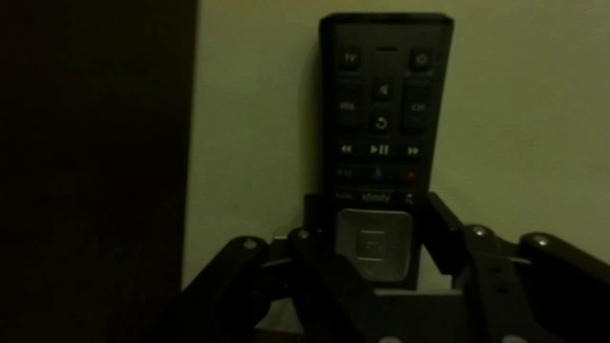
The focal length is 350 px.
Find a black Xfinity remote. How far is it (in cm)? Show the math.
Location: (384, 49)
Opposite edges: (322, 114), (438, 114)
Apparent size = 438 − 322 = 116 px
True size ≈ 4.4 cm
Depth = focal length × true size / apparent size = 350 × 4.4 / 116 = 13.3 cm
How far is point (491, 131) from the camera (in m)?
0.161
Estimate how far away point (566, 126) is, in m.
0.160
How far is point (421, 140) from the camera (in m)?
0.134
